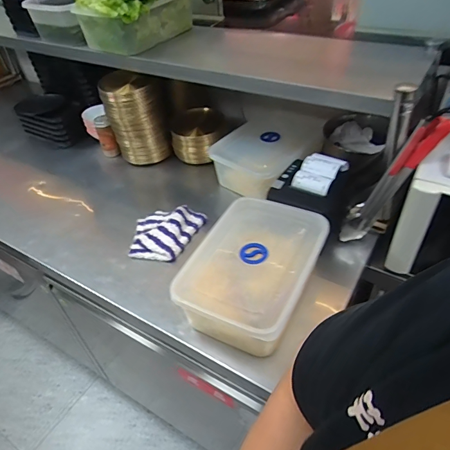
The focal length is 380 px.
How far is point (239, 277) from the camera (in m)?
0.697
